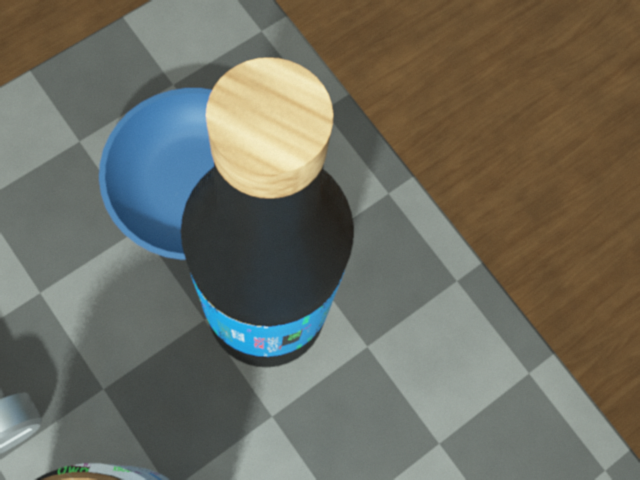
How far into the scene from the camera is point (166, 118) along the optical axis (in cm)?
42.9

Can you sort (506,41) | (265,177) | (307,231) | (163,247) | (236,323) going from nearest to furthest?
(265,177)
(307,231)
(236,323)
(163,247)
(506,41)

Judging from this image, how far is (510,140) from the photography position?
1.380m

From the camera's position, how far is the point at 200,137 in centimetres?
43.3

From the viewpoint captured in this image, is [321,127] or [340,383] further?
[340,383]

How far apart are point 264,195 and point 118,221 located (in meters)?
0.216

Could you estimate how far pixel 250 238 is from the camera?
23.9 centimetres

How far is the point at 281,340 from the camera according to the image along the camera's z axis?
329mm

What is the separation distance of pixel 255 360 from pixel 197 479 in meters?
0.064

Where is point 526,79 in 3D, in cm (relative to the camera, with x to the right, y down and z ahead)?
(35.9, -27.9, 141.5)

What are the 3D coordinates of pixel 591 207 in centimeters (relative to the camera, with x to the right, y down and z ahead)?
(45.2, -5.4, 135.6)

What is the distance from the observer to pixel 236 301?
0.885ft

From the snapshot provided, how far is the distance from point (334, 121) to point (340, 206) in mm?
185

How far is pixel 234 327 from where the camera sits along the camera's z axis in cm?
31.2

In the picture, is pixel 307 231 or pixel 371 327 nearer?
pixel 307 231

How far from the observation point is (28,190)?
0.423 meters

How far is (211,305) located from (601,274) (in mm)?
1141

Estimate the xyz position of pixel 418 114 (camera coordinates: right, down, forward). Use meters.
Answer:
(0.167, -0.213, 1.382)

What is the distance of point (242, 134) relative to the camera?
0.191 metres

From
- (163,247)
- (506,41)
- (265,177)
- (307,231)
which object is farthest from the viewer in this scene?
(506,41)

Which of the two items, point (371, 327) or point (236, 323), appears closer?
point (236, 323)

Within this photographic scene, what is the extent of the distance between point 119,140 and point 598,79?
118.9cm

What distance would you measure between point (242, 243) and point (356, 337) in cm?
18.2
